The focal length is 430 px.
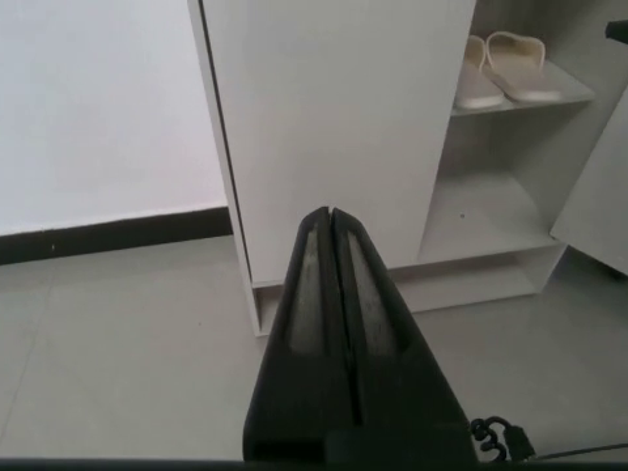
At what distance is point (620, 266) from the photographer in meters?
0.556

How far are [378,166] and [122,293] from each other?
0.486 metres

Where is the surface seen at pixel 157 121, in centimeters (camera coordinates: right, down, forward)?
(-23.6, -17.2, 63.2)

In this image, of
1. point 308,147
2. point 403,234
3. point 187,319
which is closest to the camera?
point 308,147

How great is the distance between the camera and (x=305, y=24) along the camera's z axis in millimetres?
353

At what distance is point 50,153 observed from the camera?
0.631m

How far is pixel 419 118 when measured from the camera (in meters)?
0.434

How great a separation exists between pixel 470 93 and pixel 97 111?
50.5 cm

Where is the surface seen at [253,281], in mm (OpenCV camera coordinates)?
(-80, 60, 548)

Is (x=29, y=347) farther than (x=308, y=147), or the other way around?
(x=29, y=347)

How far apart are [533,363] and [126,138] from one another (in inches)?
27.16

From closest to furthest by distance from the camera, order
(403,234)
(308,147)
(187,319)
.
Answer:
(308,147)
(403,234)
(187,319)

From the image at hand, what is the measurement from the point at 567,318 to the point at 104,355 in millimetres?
716

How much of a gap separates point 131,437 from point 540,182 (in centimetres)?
67.0

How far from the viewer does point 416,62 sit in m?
0.396

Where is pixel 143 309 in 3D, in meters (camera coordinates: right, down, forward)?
(-0.279, 0.120, 0.680)

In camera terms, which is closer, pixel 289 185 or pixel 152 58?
pixel 289 185

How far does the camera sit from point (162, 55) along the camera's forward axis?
576mm

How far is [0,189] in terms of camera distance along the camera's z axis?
649 millimetres

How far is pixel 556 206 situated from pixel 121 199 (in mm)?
669

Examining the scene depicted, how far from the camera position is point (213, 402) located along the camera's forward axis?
1.904 feet

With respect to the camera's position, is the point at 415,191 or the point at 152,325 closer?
the point at 415,191

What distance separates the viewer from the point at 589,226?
0.564 meters
